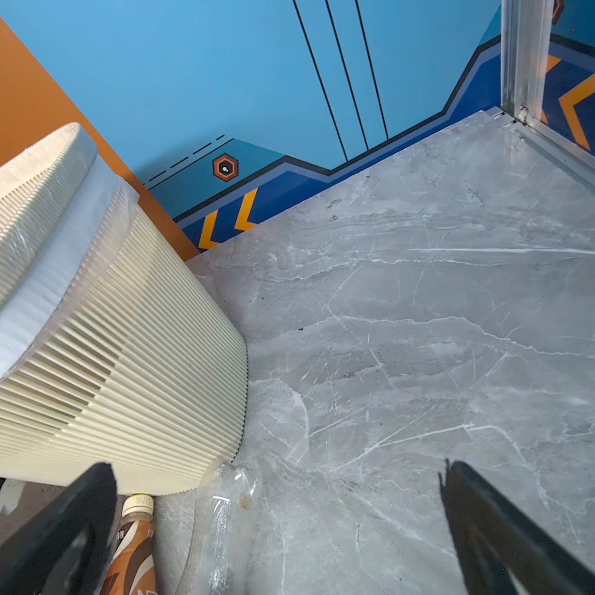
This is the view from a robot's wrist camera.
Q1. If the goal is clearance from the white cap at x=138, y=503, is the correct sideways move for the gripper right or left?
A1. right

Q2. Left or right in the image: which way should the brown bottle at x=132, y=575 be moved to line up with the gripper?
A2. right

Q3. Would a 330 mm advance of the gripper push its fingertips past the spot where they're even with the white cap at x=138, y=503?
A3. yes

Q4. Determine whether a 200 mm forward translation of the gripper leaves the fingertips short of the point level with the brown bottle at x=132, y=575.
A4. no

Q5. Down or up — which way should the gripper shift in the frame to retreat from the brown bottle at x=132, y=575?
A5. up

